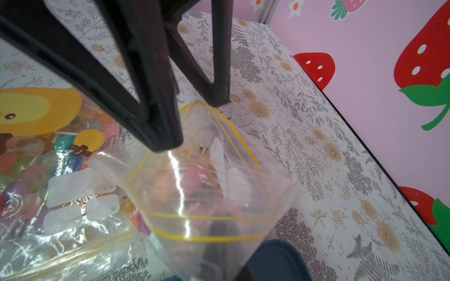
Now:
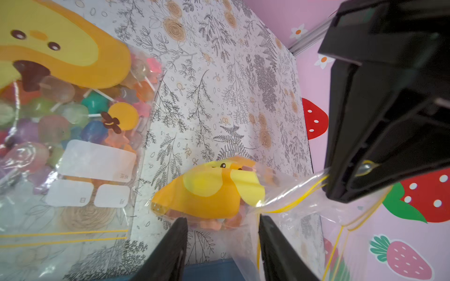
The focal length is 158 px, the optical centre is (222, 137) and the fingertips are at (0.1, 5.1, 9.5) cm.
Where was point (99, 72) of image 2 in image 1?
[53, 117]
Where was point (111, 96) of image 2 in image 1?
[75, 131]
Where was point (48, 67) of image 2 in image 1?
[10, 132]
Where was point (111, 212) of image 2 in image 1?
[106, 222]
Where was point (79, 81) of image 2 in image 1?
[38, 131]
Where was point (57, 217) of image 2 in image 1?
[60, 243]
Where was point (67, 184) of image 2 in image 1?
[59, 213]
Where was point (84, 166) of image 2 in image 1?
[66, 193]
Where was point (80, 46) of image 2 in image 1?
[31, 106]
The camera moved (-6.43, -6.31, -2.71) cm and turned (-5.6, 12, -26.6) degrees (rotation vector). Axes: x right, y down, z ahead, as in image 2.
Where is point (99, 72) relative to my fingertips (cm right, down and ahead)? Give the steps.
In image 1: (53, 117)
Lens distortion: small
Corrected for the turn = (53, 117) rotated by (5.6, -12, 26.6) degrees = (-6, -18)
Shift in x = -6 - 99 = -105 px
Pixels from centre = -6 - 222 = -228 px
Depth = (focal length × move right - pixels from centre × move ahead) / shift = (158 × (-6.43) - (-228) × (-2.71)) / (-105) = (-1015.94 - 617.88) / (-105) = -1633.82 / (-105) = 15.6 cm
Right of the camera ≈ -12.2 cm
Down from the camera ≈ -6.0 cm
Offset = (right, down, depth) - fingertips = (-12.2, -6.0, 15.6) - (0.1, 5.1, 9.5) = (-12.3, -11.1, 6.1) cm
Between the fingers? no
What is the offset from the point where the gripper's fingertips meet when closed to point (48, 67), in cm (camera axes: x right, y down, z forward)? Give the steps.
In image 1: (10, 132)
Lens distortion: small
Corrected for the turn = (10, 132) rotated by (5.6, -12, 26.6) degrees = (-91, -39)
Shift in x = -91 - 48 = -139 px
Pixels from centre = -91 - 222 = -313 px
Depth = (focal length × move right - pixels from centre × move ahead) / shift = (158 × (-6.43) - (-313) × (-2.71)) / (-139) = (-1015.94 - 848.23) / (-139) = -1864.17 / (-139) = 13.4 cm
Right of the camera ≈ -14.8 cm
Down from the camera ≈ -5.6 cm
Offset = (right, down, depth) - fingertips = (-14.8, -5.6, 13.4) - (0.1, 5.1, 9.5) = (-14.9, -10.7, 3.9) cm
Between the fingers? no
